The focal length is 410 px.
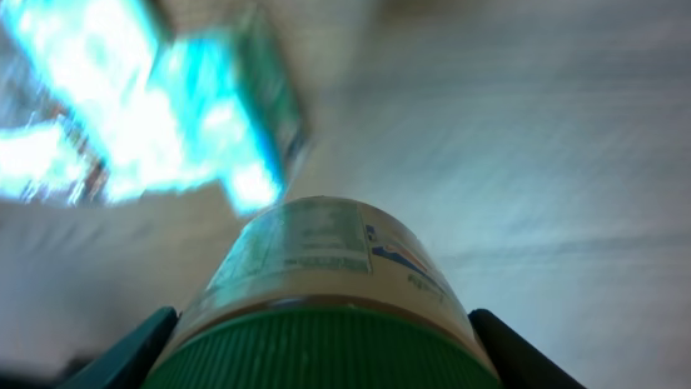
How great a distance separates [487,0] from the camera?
0.16 m

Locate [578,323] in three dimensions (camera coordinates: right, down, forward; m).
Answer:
(0.140, 0.077, 0.249)

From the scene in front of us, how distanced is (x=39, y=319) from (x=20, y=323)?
43mm

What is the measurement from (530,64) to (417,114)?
52mm

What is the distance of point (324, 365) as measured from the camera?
0.188 feet

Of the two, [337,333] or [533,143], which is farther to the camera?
[533,143]

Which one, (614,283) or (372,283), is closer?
(372,283)

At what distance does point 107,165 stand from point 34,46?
0.248 ft

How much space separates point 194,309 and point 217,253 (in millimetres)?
227

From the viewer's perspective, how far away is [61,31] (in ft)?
0.60

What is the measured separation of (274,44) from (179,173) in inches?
3.56

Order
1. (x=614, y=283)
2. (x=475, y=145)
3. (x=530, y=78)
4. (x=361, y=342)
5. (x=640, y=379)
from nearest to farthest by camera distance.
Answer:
1. (x=361, y=342)
2. (x=530, y=78)
3. (x=475, y=145)
4. (x=614, y=283)
5. (x=640, y=379)

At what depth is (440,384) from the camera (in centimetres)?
5.9

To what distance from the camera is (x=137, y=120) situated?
8.11 inches

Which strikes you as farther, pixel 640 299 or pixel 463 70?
pixel 640 299

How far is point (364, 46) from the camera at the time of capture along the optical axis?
183mm

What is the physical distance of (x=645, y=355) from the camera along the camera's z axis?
0.25m

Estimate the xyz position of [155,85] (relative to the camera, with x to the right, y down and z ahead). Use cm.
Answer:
(-9.4, -5.4, 19.6)

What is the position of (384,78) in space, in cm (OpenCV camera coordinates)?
(1.8, -5.4, 18.9)

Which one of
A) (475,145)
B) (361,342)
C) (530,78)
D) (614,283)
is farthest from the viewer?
(614,283)

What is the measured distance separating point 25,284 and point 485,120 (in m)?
0.46

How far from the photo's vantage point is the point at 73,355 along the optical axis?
471 millimetres

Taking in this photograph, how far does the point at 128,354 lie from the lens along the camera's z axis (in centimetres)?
6.7
